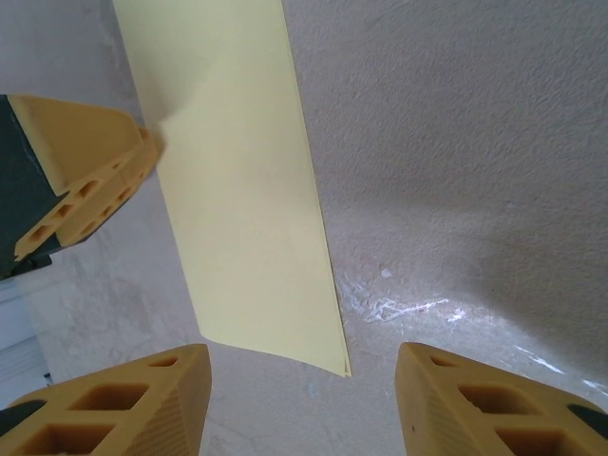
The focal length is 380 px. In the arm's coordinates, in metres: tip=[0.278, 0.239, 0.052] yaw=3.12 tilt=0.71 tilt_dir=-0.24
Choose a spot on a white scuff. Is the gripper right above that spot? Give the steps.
White scuff: at (399, 306)
Going straight down, the gripper lands at: (385, 298)
Offset right in the picture ≈ 0.005 m
Offset up in the picture ≈ -0.001 m
Picture right, in the arm's axes = (cos(yaw), sin(yaw)) = (cos(3.12), sin(3.12)) = (-1.000, 0.022)
Picture up, in the arm's axes = (-sin(yaw), cos(yaw)) = (-0.022, -1.000)
Move = offset right × picture right + offset up × picture up = 0.005 × (-1.000, 0.022) + (-0.001) × (-0.022, -1.000) = (-0.005, 0.001) m
Goal = tip + move = (0.278, 0.239) + (-0.005, 0.001) = (0.273, 0.240) m
Length of the move = √((-0.005)² + 0.001²) = 0.005 m
Lined up (within 0.02 m)? 0.005 < 0.02, so yes
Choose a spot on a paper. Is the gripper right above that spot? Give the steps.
Paper: at (242, 190)
Going straight down, the gripper lands at: (385, 298)
Offset right in the picture ≈ -0.068 m
Offset up in the picture ≈ 0.027 m
Picture right, in the arm's axes = (cos(yaw), sin(yaw)) = (cos(3.12), sin(3.12)) = (-1.000, 0.022)
Picture up, in the arm's axes = (-sin(yaw), cos(yaw)) = (-0.022, -1.000)
Move = offset right × picture right + offset up × picture up = -0.068 × (-1.000, 0.022) + 0.027 × (-0.022, -1.000) = (0.067, -0.028) m
Goal = tip + move = (0.278, 0.239) + (0.067, -0.028) = (0.345, 0.211) m
Length of the move = √(0.067² + (-0.028)²) = 0.073 m
Lined up (within 0.02 m)? 0.073 ≥ 0.02, so no
